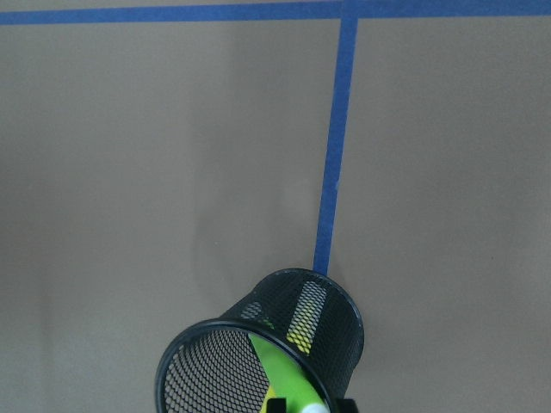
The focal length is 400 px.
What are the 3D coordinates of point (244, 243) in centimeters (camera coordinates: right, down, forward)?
(-2.2, 2.6, 27.2)

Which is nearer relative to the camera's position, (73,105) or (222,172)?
(222,172)

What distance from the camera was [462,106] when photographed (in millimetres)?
215

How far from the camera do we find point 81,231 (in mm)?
323

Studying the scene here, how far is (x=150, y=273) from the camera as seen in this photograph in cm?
30.4

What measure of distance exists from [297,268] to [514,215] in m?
0.128

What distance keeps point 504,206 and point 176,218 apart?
20.9 cm

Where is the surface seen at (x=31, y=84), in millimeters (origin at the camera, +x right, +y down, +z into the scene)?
(-199, -98, 323)

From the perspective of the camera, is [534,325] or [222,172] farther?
[222,172]

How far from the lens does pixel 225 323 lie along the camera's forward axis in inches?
7.14

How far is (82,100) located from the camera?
0.306 m

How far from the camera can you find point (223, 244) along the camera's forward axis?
0.278m

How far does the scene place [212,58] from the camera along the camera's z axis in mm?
263

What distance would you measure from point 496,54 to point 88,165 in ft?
0.940

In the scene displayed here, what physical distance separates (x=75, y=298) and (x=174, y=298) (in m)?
0.101

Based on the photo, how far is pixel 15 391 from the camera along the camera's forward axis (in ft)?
1.249

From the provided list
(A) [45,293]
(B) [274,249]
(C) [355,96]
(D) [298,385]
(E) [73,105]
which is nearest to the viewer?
(D) [298,385]

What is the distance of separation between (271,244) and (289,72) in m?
0.111

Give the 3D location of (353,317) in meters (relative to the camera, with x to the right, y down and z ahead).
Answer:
(0.047, 0.068, 0.241)

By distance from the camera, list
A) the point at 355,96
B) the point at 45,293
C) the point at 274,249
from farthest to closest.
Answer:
the point at 45,293, the point at 274,249, the point at 355,96

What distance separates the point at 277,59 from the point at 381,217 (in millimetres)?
116

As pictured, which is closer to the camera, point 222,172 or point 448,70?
point 448,70

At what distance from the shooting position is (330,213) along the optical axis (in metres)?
0.248
